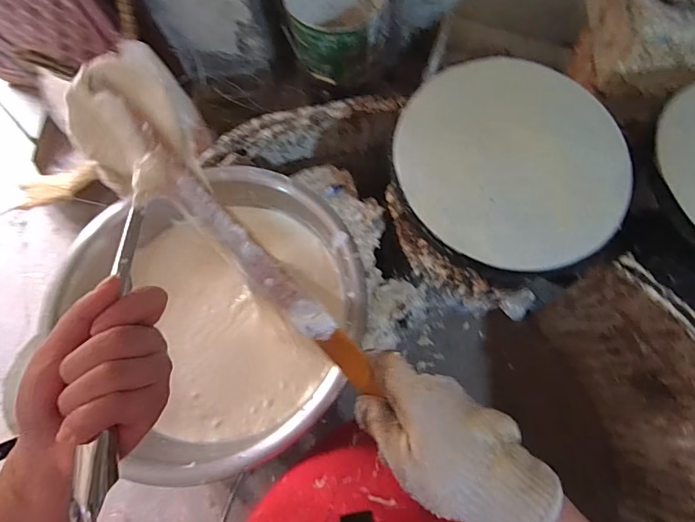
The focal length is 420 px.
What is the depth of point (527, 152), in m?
0.67
